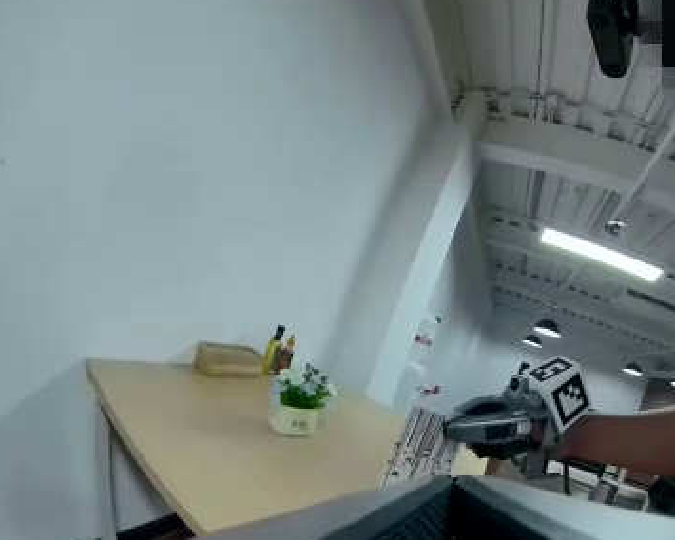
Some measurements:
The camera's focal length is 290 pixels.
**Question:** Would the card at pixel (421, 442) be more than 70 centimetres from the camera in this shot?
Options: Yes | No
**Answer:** No

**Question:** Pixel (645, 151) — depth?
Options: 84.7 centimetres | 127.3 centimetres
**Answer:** 127.3 centimetres

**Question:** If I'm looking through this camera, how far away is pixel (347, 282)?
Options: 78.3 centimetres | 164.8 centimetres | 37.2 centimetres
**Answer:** 164.8 centimetres

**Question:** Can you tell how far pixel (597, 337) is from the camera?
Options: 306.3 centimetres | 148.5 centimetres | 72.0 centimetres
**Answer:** 306.3 centimetres

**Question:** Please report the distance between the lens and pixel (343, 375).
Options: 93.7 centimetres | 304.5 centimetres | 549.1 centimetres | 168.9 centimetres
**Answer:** 168.9 centimetres

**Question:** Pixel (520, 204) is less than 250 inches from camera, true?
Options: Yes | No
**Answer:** Yes

